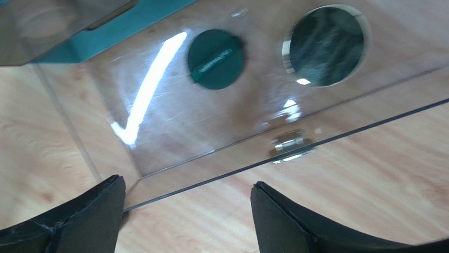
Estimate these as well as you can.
- Would a 30 cm advance of the TCP along its approach vector fall short of the dark green compact at (x=215, y=59)?
- nope
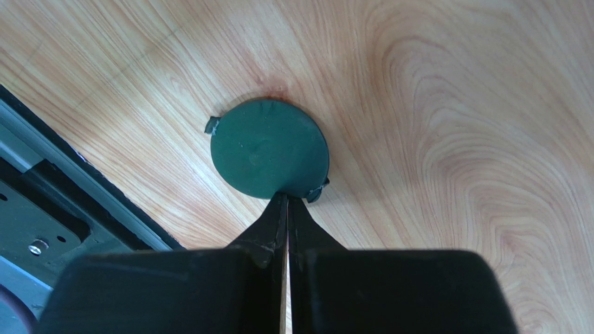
- Would a 2 cm advance of the TCP along its approach vector fall short of the round dark green compact?
- nope
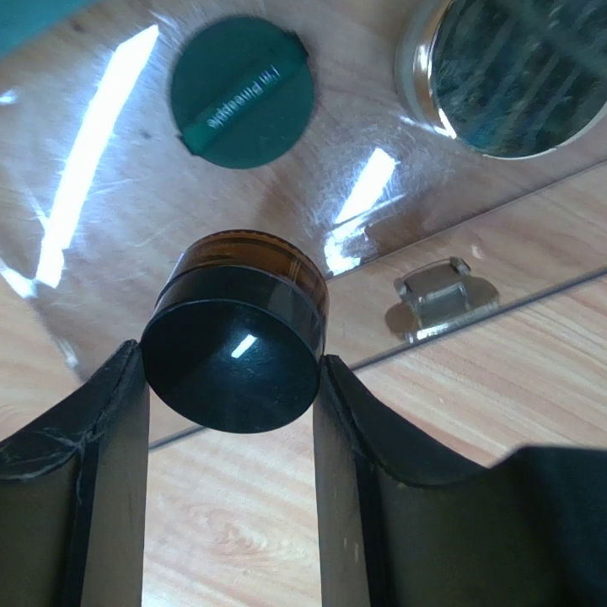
- Would a 20 cm advance of the TCP along its approach vector fall short of the dark green compact at (x=240, y=92)?
- nope
